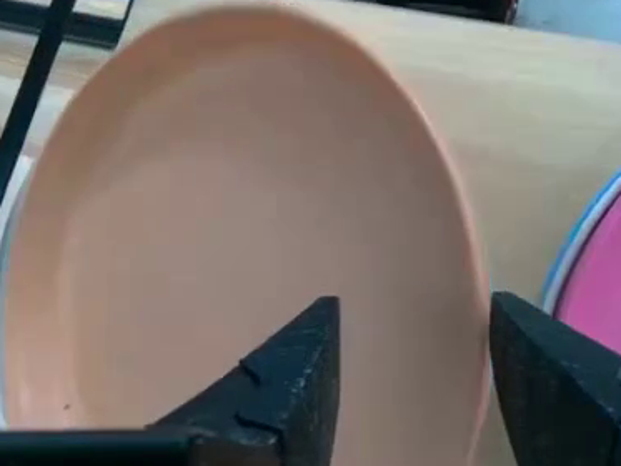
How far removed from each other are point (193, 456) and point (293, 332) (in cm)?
5.0

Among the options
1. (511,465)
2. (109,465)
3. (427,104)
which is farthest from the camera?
(427,104)

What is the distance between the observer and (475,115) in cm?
19.5

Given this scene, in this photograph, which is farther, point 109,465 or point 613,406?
point 613,406

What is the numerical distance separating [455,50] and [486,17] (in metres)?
0.940

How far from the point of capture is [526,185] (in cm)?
18.5

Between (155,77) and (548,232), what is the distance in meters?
0.146

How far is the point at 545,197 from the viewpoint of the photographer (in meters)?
0.183

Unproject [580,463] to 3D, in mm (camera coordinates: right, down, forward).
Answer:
(35, 30, 67)

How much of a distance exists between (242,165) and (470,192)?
0.267 ft

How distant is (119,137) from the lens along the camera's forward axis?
20.3 cm

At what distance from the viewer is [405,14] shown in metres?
0.208

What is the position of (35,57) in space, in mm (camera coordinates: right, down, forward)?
(-106, -68, 219)

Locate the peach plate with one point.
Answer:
[242,208]

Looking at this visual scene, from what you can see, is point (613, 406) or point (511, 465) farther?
point (511, 465)

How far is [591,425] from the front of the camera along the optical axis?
6.3cm

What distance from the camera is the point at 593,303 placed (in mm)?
146

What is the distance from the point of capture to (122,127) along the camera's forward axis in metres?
0.202
